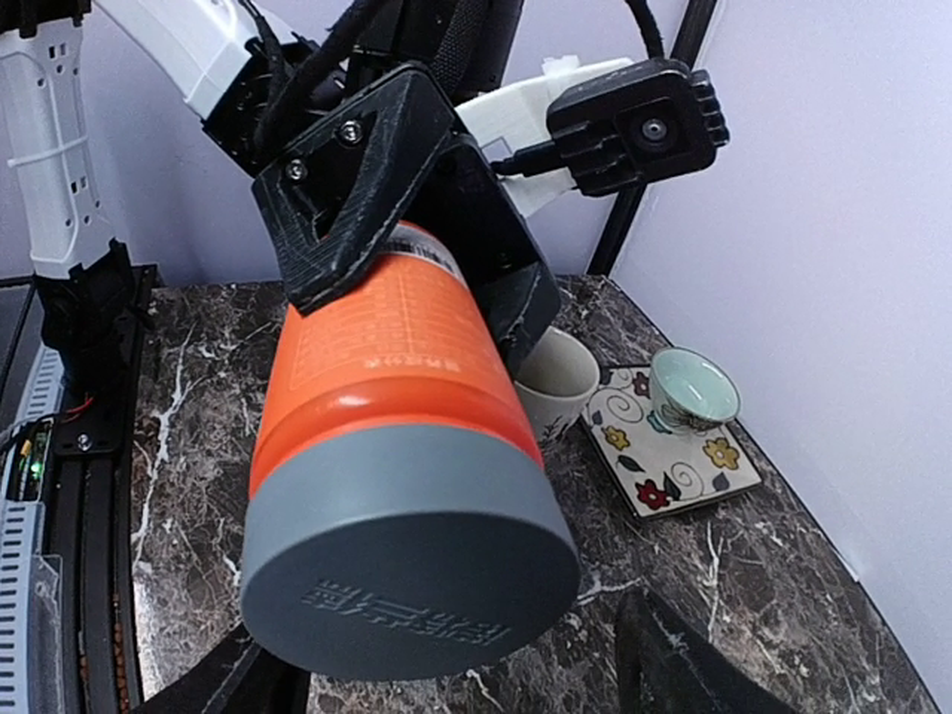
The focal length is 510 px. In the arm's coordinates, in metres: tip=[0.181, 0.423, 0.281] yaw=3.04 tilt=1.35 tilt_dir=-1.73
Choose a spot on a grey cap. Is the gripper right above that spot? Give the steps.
Grey cap: pixel (411, 554)
Where the gripper would land: (464, 617)
Offset right in the image ~ -0.017 m
Offset up in the image ~ -0.011 m, ignoring height (the point only appears above the landing spot because of the viewpoint)
Image right, in the arm's axes = (cos(yaw), sin(yaw)) = (cos(3.04), sin(3.04)) = (-0.995, 0.101)
Image up, in the arm's axes = (-sin(yaw), cos(yaw)) = (-0.101, -0.995)
Move = offset right * image right + offset up * image up = -0.017 * (-0.995, 0.101) + (-0.011) * (-0.101, -0.995) = (0.018, 0.009) m
Target = tip + move = (0.181, 0.423) + (0.018, 0.009) = (0.199, 0.432) m
Distance to move = sqrt(0.018**2 + 0.009**2) = 0.02012 m
Lined up (within 0.02 m)? 0.02012 >= 0.02, so no
